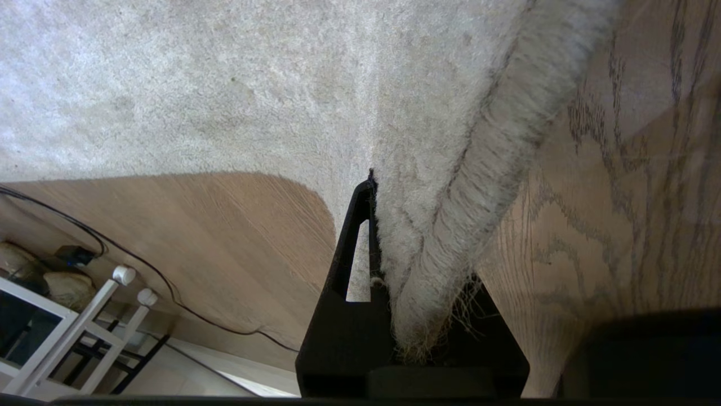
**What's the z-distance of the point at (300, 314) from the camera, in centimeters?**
76.8 centimeters

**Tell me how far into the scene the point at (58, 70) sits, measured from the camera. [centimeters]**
39.9 centimeters

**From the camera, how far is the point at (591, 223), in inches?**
12.8 inches

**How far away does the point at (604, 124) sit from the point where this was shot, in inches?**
9.9 inches

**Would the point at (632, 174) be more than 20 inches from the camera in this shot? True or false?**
false

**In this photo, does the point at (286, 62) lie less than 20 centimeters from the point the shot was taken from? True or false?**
false

